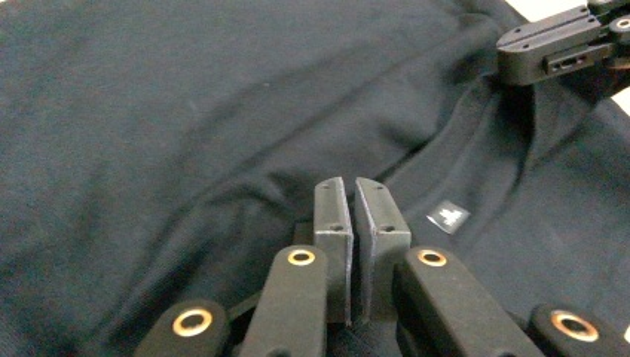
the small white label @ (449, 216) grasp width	1.6 cm
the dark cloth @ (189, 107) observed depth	16.1 cm
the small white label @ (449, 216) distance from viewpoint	17.3 cm
